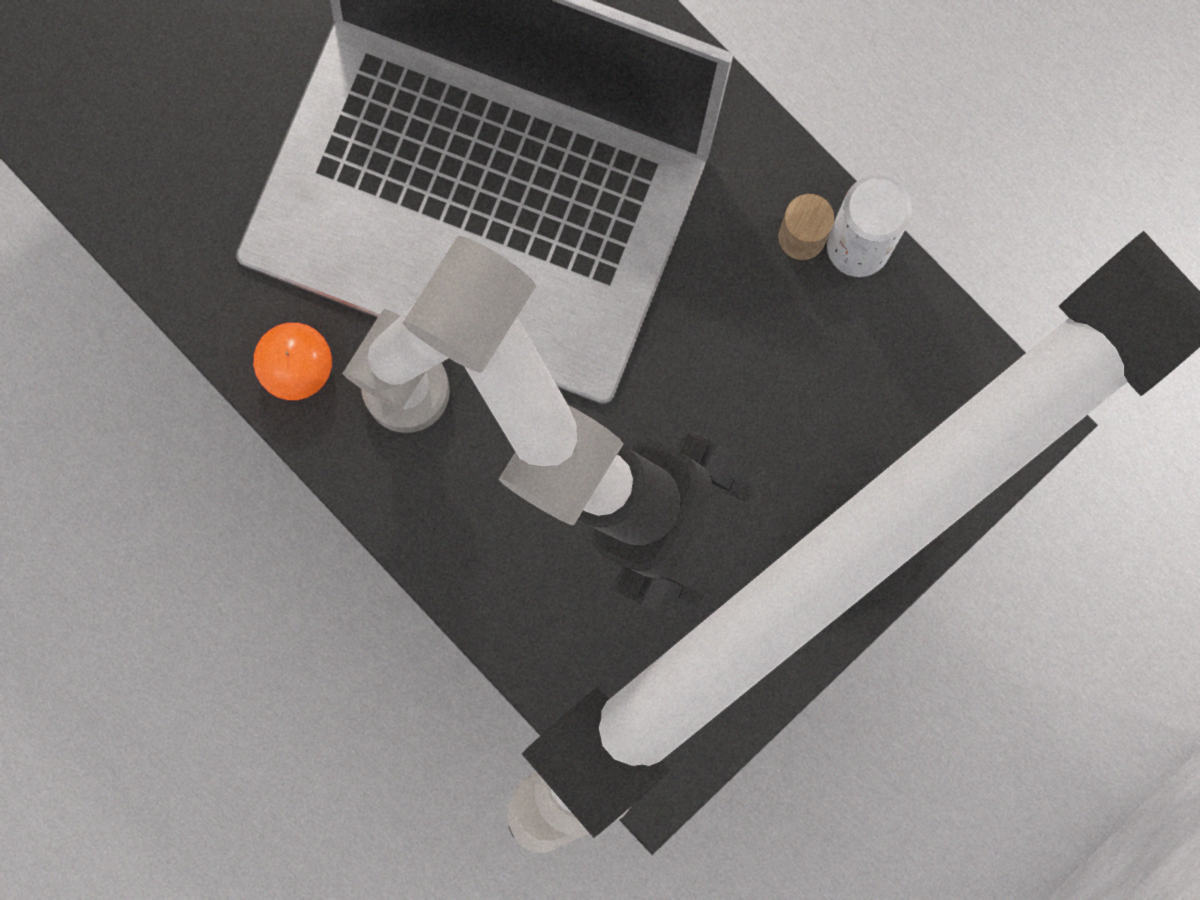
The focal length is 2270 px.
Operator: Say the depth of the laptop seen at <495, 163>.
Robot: Depth: 1.89 m.
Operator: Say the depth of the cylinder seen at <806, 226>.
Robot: Depth: 1.83 m.
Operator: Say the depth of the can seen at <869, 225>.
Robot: Depth: 1.76 m.
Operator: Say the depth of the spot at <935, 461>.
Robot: Depth: 1.33 m.
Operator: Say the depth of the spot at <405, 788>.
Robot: Depth: 2.44 m.
